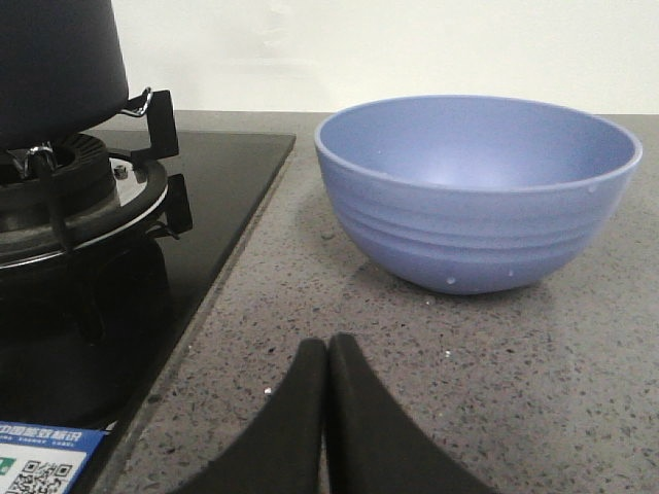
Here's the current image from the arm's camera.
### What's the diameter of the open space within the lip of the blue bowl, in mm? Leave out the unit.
145

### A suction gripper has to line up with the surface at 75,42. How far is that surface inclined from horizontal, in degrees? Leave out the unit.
88

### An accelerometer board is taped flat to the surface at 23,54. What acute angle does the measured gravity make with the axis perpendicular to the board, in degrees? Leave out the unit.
87

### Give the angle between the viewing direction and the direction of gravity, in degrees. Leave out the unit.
60

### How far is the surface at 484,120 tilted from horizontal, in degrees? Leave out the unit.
75

